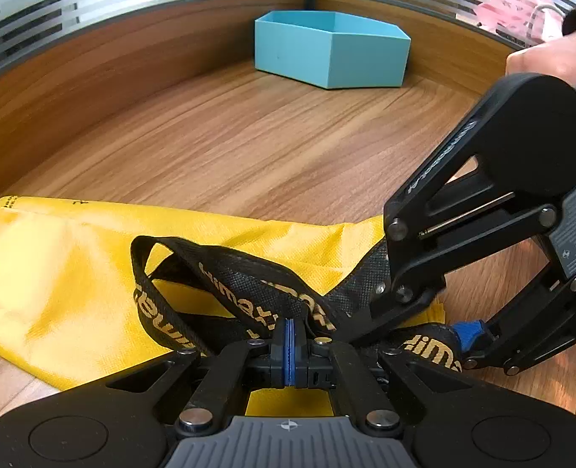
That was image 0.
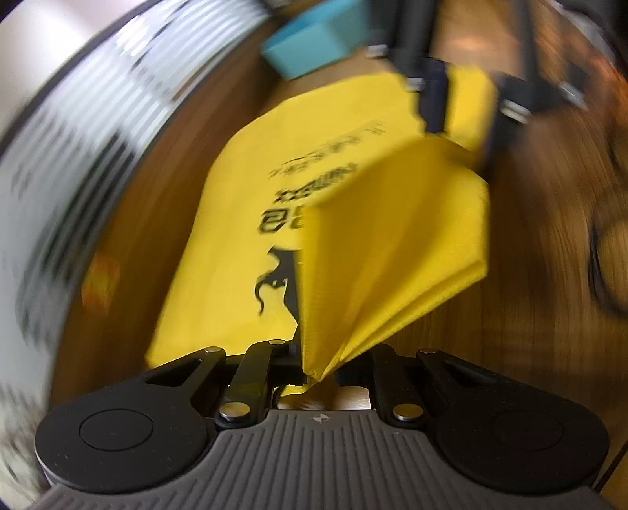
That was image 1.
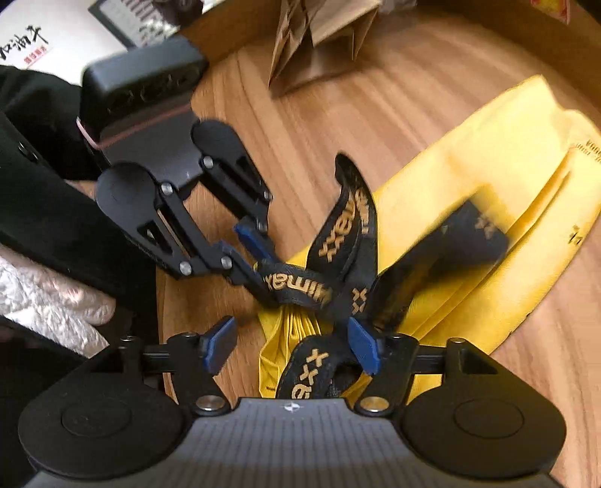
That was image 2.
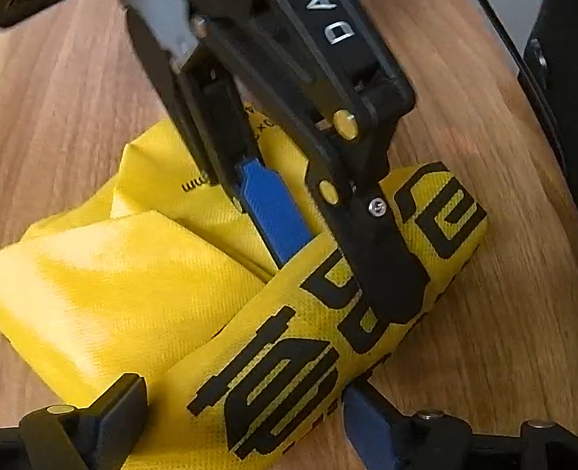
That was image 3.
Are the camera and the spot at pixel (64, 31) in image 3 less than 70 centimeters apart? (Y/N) Y.
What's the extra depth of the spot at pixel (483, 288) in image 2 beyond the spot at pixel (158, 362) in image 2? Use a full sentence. How much farther the spot at pixel (483, 288) in image 2 is than the spot at pixel (158, 362) in image 2 from the camera: 7.6 centimeters.
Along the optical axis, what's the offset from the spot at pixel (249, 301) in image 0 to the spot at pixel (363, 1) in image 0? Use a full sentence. The additional distance from the camera to the spot at pixel (363, 1) in image 0, beyond the spot at pixel (249, 301) in image 0, is 32.2 centimeters.
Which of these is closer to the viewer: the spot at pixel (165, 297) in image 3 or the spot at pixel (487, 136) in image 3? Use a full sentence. When the spot at pixel (165, 297) in image 3 and the spot at pixel (487, 136) in image 3 are compared by distance to the camera, the closer is the spot at pixel (165, 297) in image 3.
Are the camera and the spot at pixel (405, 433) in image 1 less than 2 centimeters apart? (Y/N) N.
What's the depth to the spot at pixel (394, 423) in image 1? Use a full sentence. Along the camera's viewing axis, the spot at pixel (394, 423) in image 1 is 6.1 centimeters out.
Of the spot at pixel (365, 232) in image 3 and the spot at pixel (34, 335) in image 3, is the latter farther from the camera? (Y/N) Y.
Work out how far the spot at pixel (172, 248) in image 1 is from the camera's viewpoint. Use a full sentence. The depth of the spot at pixel (172, 248) in image 1 is 42.9 centimeters.
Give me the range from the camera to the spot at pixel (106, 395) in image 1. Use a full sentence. The z-distance from the camera to the spot at pixel (106, 395) in image 1 is 5.9 centimeters.
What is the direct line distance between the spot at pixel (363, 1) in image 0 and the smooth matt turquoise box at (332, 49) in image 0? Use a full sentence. The vector from the spot at pixel (363, 1) in image 0 to the smooth matt turquoise box at (332, 49) in image 0 has a length of 24.6 centimeters.
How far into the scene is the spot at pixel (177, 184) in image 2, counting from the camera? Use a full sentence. The estimated depth of the spot at pixel (177, 184) in image 2 from the camera is 15.3 centimeters.
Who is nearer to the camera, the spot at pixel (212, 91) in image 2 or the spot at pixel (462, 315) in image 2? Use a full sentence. Looking at the spot at pixel (212, 91) in image 2 and the spot at pixel (462, 315) in image 2, what sits nearer the lens is the spot at pixel (462, 315) in image 2.
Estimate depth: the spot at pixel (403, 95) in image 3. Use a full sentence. The spot at pixel (403, 95) in image 3 lies at roughly 10.9 centimeters from the camera.
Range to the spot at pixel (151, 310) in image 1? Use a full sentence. The spot at pixel (151, 310) in image 1 is at a depth of 39.7 centimeters.
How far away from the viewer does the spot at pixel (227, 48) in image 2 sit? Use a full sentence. The distance from the camera to the spot at pixel (227, 48) in image 2 is 54.2 centimeters.
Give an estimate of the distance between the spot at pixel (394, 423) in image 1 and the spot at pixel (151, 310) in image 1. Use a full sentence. The spot at pixel (394, 423) in image 1 and the spot at pixel (151, 310) in image 1 are 43.8 centimeters apart.
